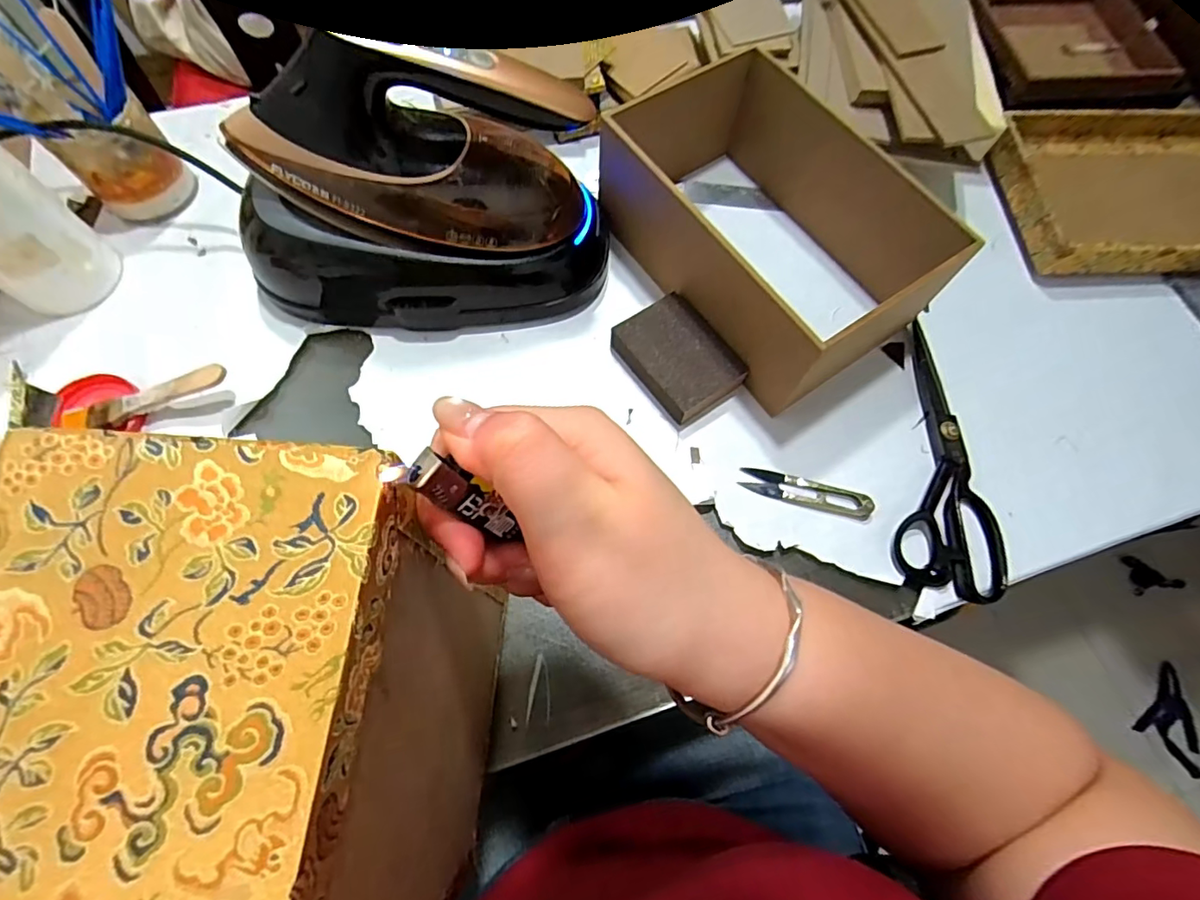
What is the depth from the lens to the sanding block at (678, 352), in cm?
46.5
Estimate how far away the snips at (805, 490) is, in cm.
43.2
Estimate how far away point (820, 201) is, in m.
0.410
